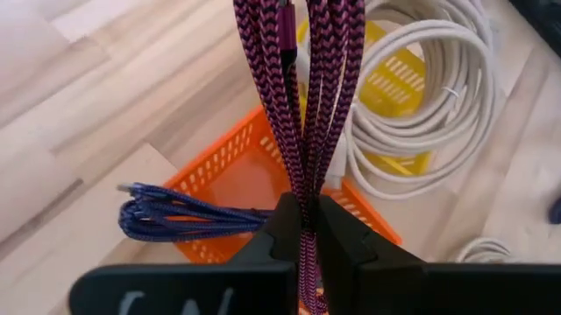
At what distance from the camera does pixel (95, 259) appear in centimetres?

It's roughly 19.7 cm from the lens.

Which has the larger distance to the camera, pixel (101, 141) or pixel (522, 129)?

Pixel (522, 129) is the farther one.

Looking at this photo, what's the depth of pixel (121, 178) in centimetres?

Roughly 21.4 cm.

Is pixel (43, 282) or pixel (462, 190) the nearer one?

Pixel (43, 282) is nearer.

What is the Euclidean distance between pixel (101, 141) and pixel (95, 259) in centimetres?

It comes to 8.6 cm.

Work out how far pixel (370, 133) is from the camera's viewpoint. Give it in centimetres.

Maybe 20.7 cm.

